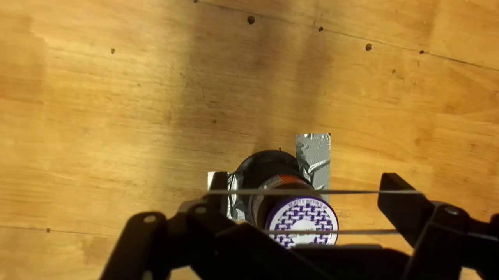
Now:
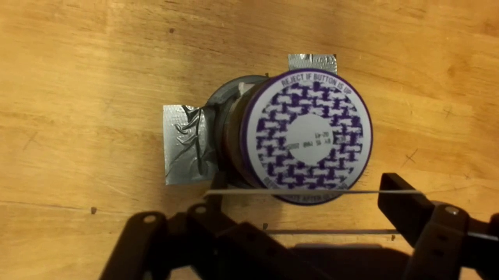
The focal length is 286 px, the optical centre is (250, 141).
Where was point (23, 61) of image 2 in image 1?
[118, 146]
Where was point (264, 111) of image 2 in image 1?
[278, 220]
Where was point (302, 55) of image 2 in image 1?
[306, 134]
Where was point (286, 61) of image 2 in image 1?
[294, 139]
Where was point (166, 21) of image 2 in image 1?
[211, 115]
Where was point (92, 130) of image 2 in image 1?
[161, 189]
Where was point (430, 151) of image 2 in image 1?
hidden
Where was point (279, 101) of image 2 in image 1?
[286, 215]
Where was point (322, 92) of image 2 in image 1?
[310, 209]
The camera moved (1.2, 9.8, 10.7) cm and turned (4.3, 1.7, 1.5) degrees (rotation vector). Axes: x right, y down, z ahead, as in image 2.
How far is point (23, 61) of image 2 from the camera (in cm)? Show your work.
In image 1: (118, 146)
Lens distortion: small
Without the rotation = (118, 146) rotated by (-4.3, -1.7, -1.5) degrees = (107, 171)
Disparity in y = 171 - 61 = 110 px
Pixels from centre = 171 - 141 = 30 px
Depth = (focal length * move down - pixels from centre * move ahead) / disparity = (286 * 9.8 - 30 * 10.7) / 110 = (2802.8 - 321) / 110 = 2481.8 / 110 = 22.6 cm
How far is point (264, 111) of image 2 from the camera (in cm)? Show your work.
In image 1: (278, 220)
Lens distortion: small
Without the rotation = (278, 220) rotated by (-4.3, -1.7, -1.5) degrees = (272, 243)
Disparity in y = 243 - 111 = 132 px
Pixels from centre = 243 - 141 = 102 px
Depth = (focal length * move down - pixels from centre * move ahead) / disparity = (286 * 9.8 - 102 * 10.7) / 132 = (2802.8 - 1091.4) / 132 = 1711.4 / 132 = 13.0 cm
